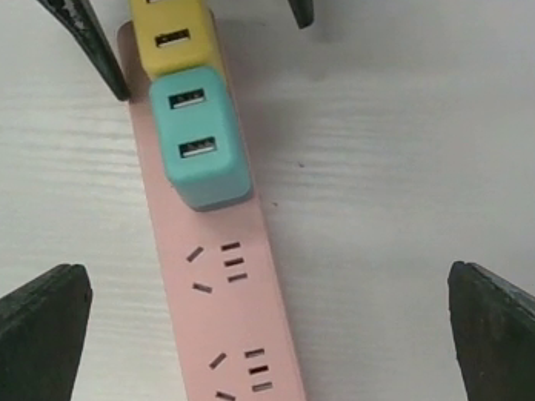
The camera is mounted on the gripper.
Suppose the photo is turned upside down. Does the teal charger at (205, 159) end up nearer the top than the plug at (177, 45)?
Yes

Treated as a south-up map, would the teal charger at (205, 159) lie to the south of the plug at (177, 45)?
No

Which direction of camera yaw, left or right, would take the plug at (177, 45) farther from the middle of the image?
Right

